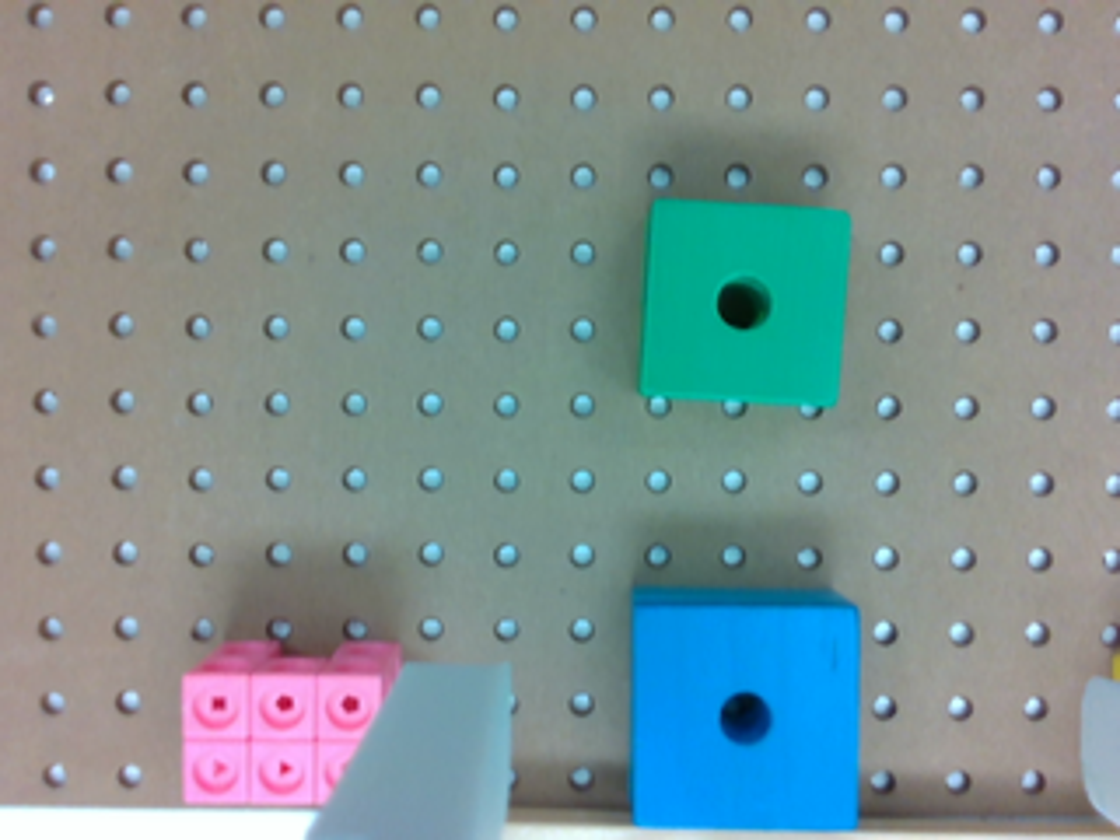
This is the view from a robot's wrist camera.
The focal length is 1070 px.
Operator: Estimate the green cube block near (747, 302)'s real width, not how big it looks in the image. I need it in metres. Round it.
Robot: 0.06
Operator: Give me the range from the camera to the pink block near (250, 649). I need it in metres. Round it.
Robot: 0.35
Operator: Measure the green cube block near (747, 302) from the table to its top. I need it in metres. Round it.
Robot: 0.03
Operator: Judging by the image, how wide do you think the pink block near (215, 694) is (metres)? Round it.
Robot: 0.02
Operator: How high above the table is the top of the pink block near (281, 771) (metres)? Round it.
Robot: 0.04
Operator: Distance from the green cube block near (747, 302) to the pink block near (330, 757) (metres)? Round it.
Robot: 0.19
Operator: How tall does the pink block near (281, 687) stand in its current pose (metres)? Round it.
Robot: 0.04
